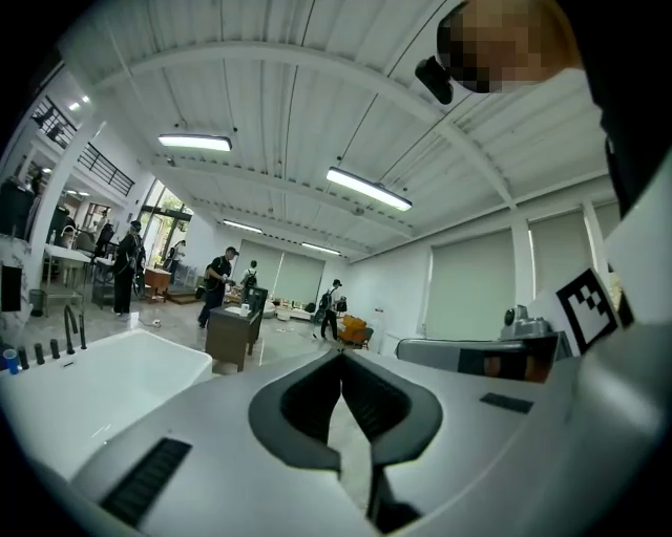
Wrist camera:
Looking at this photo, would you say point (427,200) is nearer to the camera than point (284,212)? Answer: Yes.
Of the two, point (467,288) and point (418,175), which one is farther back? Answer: Point (467,288).
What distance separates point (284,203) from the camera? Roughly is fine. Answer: 3.2 m.
